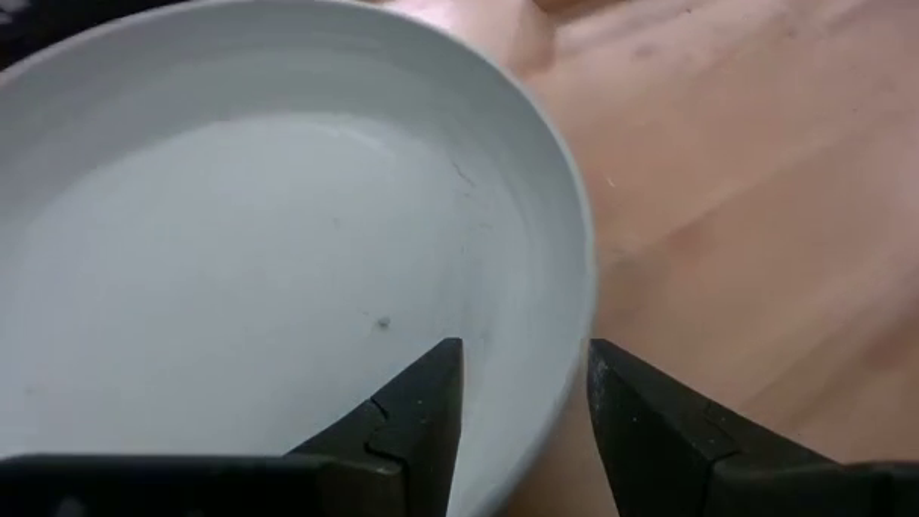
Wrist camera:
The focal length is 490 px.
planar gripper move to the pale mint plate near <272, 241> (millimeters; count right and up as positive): [-80, 12]
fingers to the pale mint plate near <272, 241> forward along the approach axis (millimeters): 56
